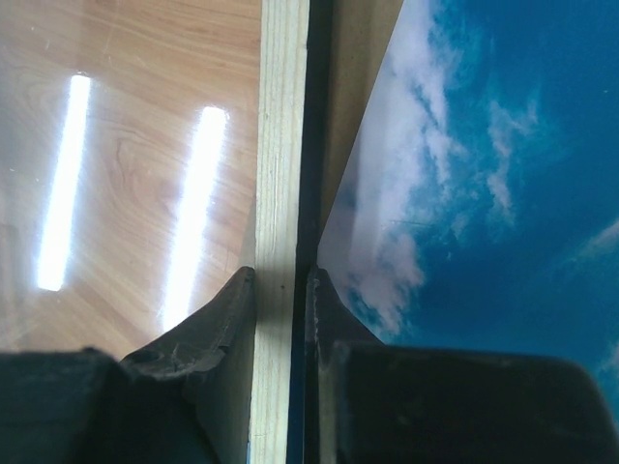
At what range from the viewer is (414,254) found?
0.439ft

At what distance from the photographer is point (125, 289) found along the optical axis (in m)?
0.240

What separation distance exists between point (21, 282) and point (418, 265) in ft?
1.099

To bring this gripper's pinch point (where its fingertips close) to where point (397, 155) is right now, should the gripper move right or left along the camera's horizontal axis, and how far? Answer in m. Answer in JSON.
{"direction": "right", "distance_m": 0.040}

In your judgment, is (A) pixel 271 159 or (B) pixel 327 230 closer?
(A) pixel 271 159

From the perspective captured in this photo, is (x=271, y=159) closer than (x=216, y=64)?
Yes

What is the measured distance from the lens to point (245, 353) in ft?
0.328

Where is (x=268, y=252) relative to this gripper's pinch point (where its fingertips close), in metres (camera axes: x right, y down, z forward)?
(-0.001, -0.010, -0.014)

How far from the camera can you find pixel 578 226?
108 millimetres

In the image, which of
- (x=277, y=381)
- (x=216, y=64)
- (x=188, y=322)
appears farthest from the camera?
(x=216, y=64)

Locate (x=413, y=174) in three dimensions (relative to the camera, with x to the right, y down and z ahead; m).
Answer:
(0.032, -0.018, 0.130)

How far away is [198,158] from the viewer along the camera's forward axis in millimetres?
187

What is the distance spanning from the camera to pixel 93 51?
221mm

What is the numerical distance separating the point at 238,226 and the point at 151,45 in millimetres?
98

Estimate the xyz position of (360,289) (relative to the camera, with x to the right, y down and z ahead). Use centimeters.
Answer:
(1.8, 2.0, 14.7)

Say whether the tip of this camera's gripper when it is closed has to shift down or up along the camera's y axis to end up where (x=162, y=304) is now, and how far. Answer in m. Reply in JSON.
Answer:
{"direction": "down", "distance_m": 0.022}

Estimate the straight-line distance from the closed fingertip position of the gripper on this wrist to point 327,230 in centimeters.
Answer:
2.6

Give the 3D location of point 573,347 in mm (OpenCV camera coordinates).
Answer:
(71, 31, 114)

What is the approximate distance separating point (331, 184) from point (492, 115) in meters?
0.055

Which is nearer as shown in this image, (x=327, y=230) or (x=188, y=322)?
(x=188, y=322)

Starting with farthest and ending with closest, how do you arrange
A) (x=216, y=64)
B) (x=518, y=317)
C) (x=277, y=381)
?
(x=216, y=64)
(x=277, y=381)
(x=518, y=317)

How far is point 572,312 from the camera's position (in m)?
0.112

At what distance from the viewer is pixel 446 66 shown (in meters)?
0.119

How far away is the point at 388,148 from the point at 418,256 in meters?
0.036

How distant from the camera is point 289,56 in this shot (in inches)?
4.71

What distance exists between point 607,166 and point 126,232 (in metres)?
0.218
